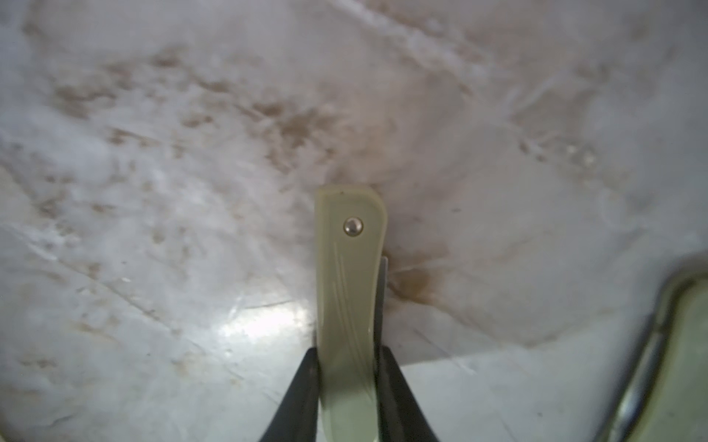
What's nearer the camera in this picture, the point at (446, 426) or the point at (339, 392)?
The point at (339, 392).
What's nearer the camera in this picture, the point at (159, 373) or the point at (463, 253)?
The point at (463, 253).
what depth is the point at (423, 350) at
Roughly 95 millimeters.
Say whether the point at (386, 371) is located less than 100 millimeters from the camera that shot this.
Yes.
